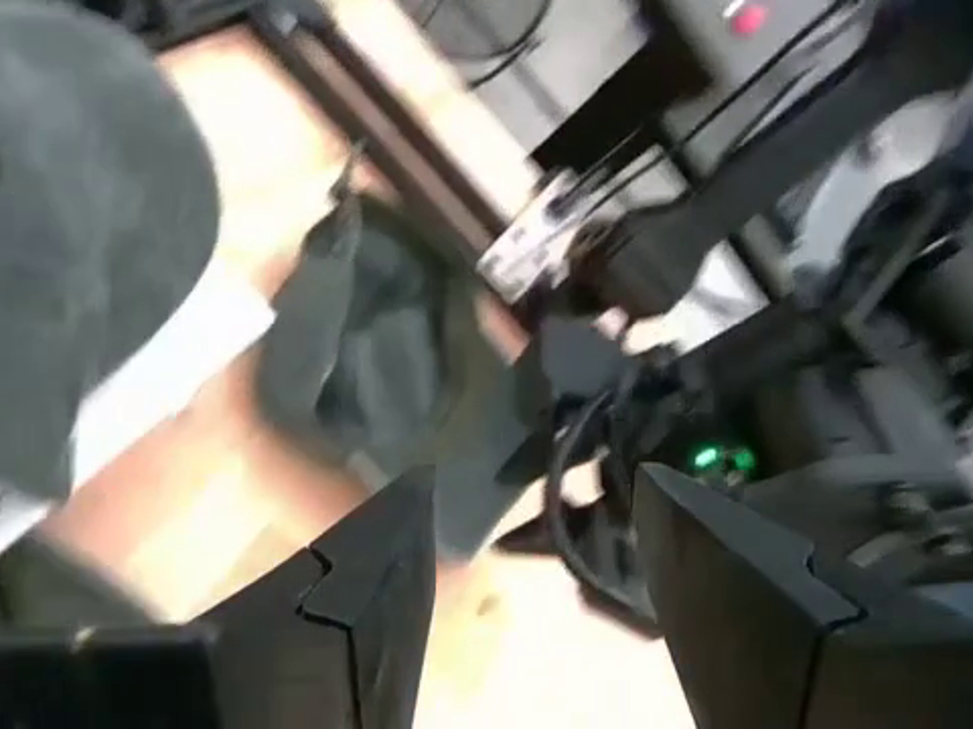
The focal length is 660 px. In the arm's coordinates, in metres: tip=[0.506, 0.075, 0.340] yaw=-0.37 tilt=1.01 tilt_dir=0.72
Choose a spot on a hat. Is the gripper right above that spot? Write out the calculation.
Hat: at (19, 209)
Where the gripper would land: (121, 652)
Error right in the image ≈ -0.091 m
Error up in the image ≈ 0.088 m
Image right, in the arm's axes = (cos(yaw), sin(yaw)) = (cos(-0.37), sin(-0.37)) = (0.932, -0.362)
Image up, in the arm's axes = (-sin(yaw), cos(yaw)) = (0.362, 0.932)
Move = error right × image right + error up × image up = -0.091 × (0.932, -0.362) + 0.088 × (0.362, 0.932) = (-0.053, 0.115) m
Goal = tip + move = (0.506, 0.075) + (-0.053, 0.115) = (0.453, 0.190) m
Distance to move = √((-0.053)² + 0.115²) = 0.127 m
Lined up (within 0.02 m)? 0.127 ≥ 0.02, so no
